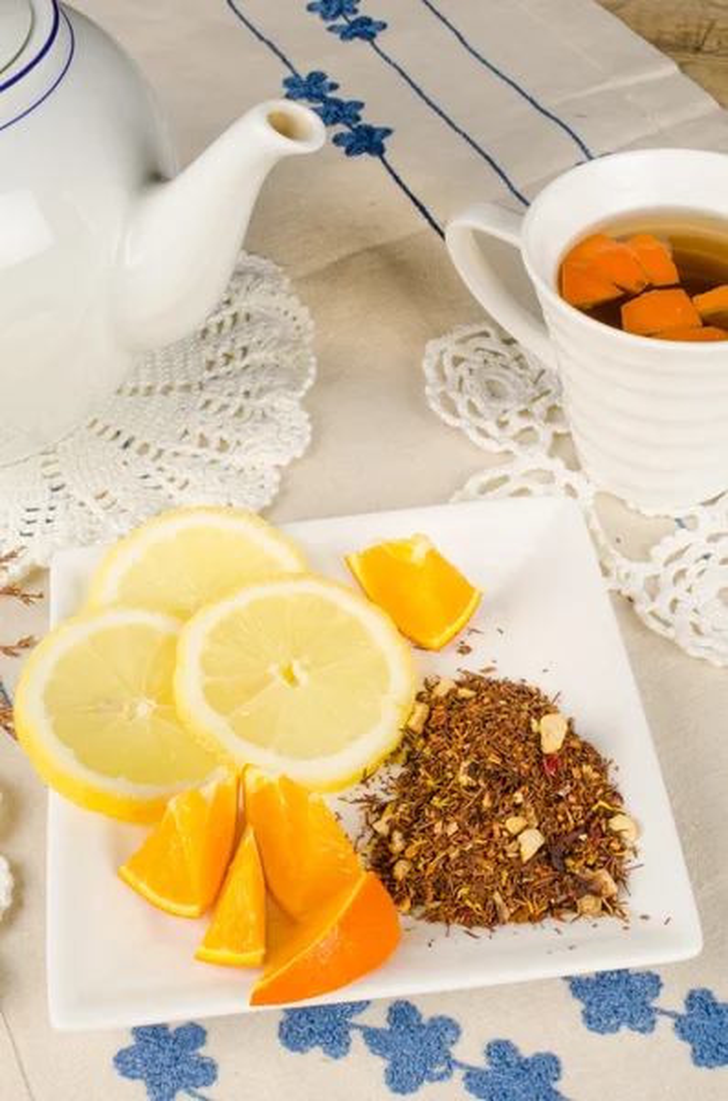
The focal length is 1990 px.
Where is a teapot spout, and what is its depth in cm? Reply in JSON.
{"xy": [200, 224], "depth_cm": 56.1}
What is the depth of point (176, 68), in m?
0.785
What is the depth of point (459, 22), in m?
0.800
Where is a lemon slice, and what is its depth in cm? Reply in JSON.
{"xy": [296, 681], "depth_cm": 54.1}
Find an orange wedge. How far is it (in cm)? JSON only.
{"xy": [297, 845], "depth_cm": 51.0}
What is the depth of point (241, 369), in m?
0.663
